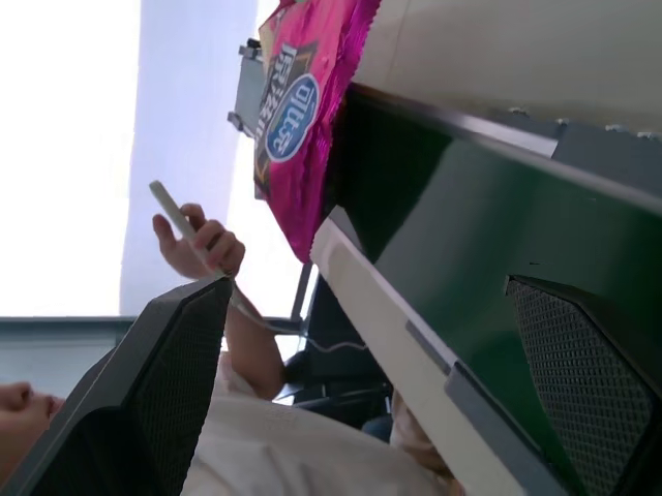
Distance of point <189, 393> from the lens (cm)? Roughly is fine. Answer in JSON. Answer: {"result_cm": 8}
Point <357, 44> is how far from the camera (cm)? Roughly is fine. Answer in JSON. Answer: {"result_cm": 20}
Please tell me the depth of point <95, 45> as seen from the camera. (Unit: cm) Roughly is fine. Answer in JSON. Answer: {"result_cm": 81}
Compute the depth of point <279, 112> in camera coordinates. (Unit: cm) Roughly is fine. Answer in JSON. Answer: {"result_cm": 25}
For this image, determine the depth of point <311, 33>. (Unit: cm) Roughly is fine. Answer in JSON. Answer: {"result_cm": 23}
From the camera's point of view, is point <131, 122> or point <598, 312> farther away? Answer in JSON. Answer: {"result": "point <131, 122>"}
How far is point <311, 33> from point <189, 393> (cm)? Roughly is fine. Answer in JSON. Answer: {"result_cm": 21}
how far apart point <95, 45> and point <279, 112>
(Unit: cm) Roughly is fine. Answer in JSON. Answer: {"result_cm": 79}
